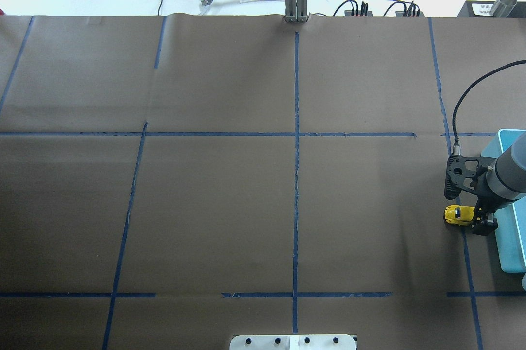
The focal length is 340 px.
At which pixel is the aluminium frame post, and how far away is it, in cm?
(295, 10), 99.0 cm
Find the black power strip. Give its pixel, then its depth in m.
(415, 10), 1.130 m
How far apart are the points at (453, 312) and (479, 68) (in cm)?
67.5
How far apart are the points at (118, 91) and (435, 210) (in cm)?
89.5
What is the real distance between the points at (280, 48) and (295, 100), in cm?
18.0
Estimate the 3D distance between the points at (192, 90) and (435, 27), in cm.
74.2
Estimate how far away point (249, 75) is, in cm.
96.5
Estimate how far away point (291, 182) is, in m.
0.853
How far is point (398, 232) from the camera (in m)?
0.807
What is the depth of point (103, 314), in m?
0.736
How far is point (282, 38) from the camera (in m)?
1.016
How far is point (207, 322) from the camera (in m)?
0.736
